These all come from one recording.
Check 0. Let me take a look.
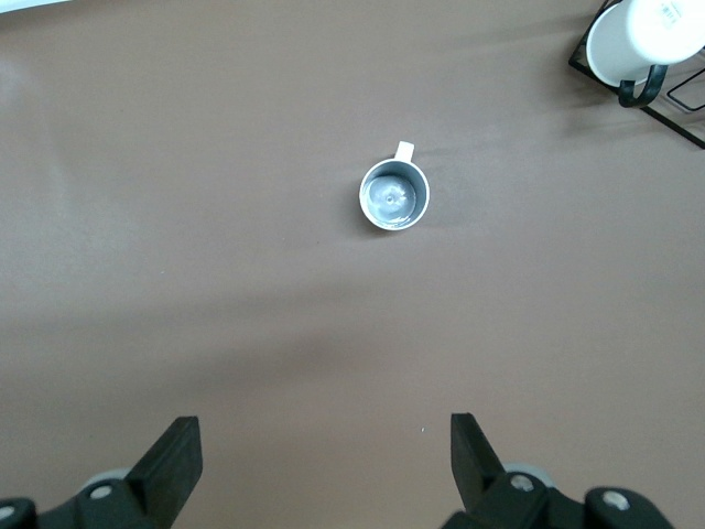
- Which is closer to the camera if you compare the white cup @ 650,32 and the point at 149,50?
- The white cup @ 650,32
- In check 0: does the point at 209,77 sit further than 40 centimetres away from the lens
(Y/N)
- Y
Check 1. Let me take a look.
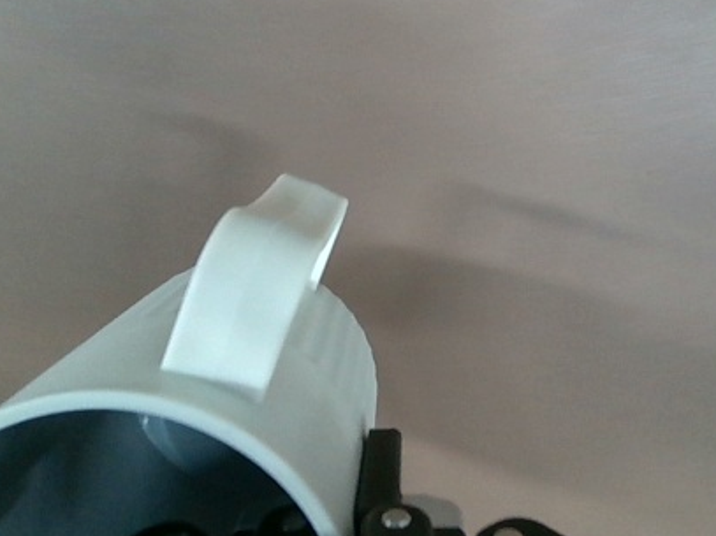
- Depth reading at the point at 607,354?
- 26.3 centimetres
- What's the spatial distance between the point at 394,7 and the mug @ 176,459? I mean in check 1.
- 16.4 centimetres
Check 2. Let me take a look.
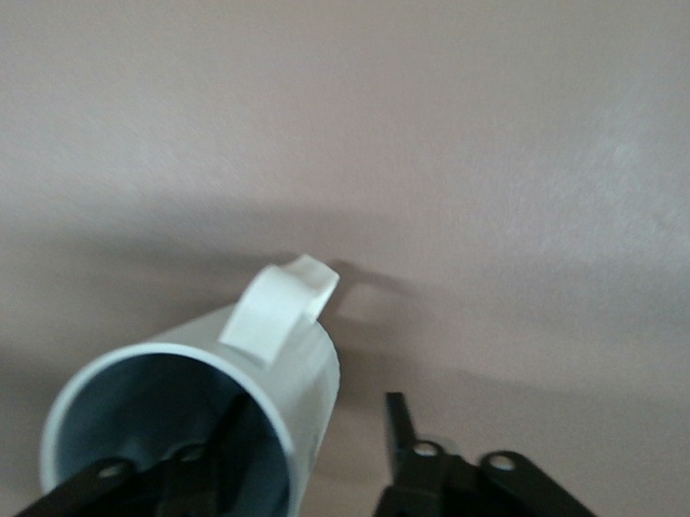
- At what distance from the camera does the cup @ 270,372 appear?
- 13.3 centimetres
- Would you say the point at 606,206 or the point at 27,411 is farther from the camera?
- The point at 27,411
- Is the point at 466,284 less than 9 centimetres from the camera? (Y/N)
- N
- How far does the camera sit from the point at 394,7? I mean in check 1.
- 23.5 centimetres
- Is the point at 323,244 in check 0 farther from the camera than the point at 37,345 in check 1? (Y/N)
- Y
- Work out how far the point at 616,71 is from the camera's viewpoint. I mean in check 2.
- 18.7 centimetres
